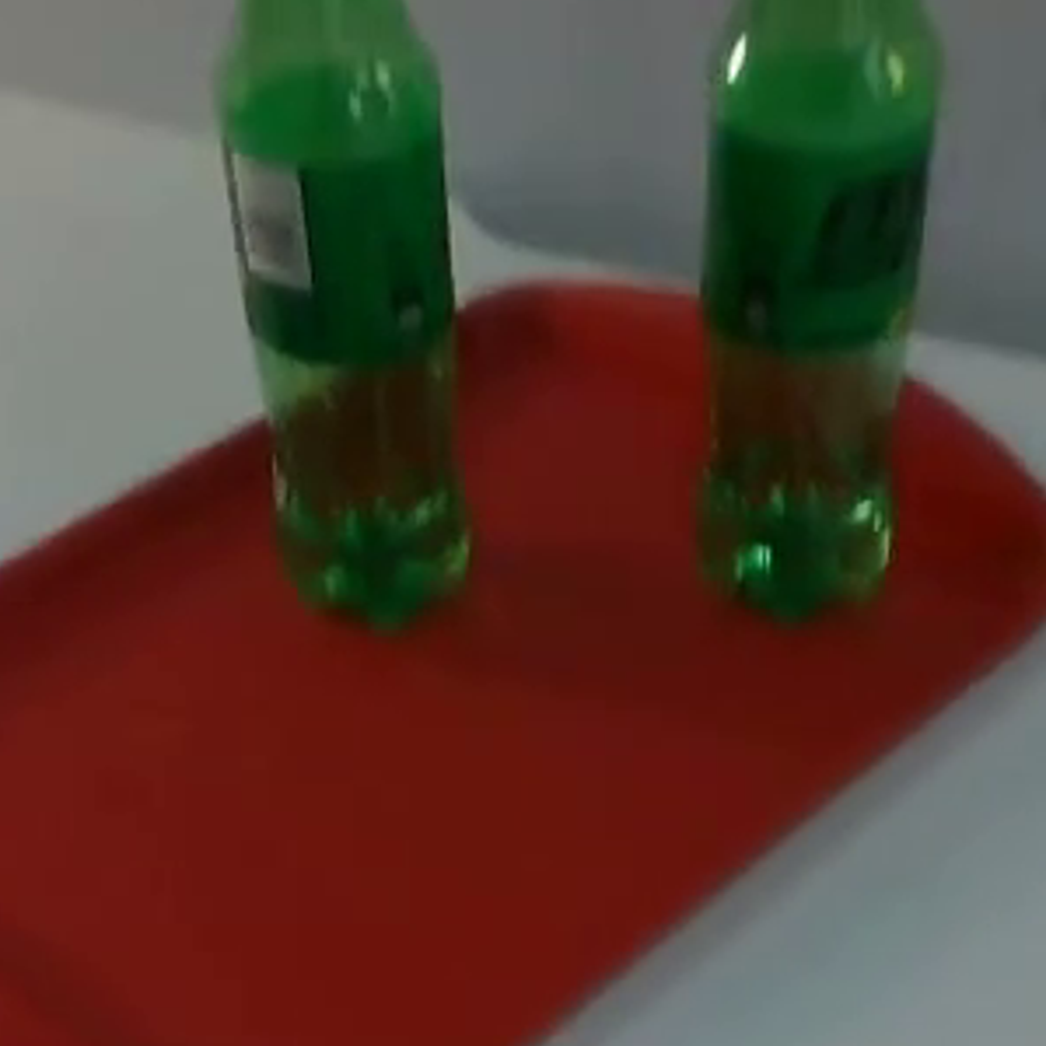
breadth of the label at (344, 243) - 5.6 cm
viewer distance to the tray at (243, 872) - 59.3 cm
